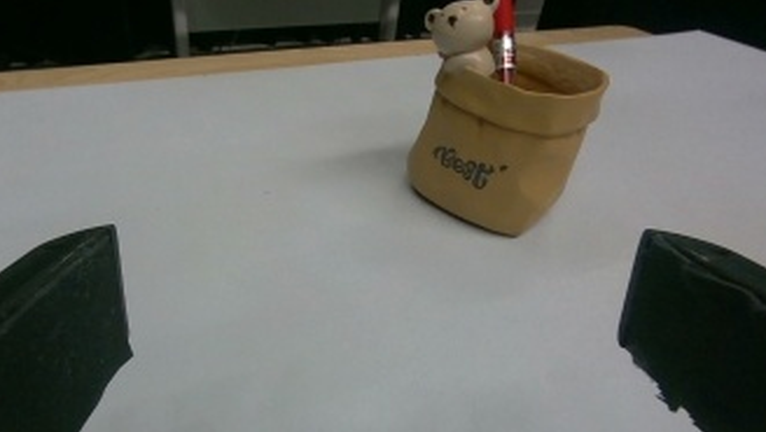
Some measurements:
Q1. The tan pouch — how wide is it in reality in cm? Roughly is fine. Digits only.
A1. 7

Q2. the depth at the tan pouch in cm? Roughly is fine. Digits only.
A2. 24

